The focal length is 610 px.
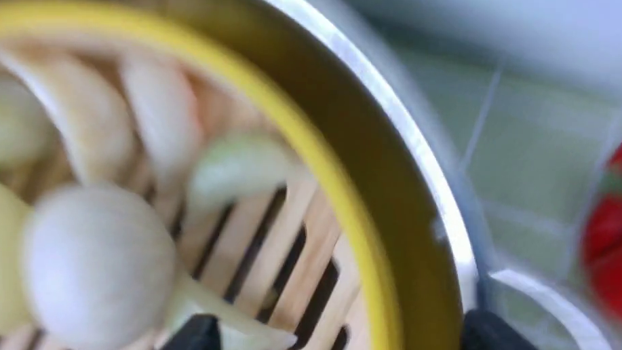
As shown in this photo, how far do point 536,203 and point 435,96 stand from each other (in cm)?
5.8

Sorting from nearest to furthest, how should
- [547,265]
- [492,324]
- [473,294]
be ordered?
[492,324], [473,294], [547,265]

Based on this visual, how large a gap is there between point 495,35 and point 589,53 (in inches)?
1.31

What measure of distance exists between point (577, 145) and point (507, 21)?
0.060 metres

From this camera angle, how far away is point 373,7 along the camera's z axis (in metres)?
0.242

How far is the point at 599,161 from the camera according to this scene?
0.786 feet

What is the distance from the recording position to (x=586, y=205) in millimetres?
238

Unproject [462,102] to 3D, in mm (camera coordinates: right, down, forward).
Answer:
(61, -30, 251)

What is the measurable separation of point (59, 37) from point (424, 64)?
14.1 cm

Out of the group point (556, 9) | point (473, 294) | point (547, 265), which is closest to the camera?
point (473, 294)

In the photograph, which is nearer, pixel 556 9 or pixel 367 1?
pixel 556 9

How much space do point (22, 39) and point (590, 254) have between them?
19.5 centimetres

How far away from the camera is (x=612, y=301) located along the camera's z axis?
205mm

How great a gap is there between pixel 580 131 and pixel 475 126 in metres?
0.040

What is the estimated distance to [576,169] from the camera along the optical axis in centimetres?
24.1

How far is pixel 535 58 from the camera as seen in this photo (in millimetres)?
238

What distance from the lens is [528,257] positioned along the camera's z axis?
240 millimetres

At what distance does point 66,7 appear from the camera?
17.4 cm

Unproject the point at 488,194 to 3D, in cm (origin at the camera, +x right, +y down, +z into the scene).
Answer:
(7.1, 0.8, 24.5)

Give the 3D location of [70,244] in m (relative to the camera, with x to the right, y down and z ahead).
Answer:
(-0.062, 0.018, 0.160)

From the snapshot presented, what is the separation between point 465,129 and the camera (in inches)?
9.81

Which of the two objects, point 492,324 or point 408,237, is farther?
point 408,237

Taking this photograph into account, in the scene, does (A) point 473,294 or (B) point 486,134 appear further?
(B) point 486,134
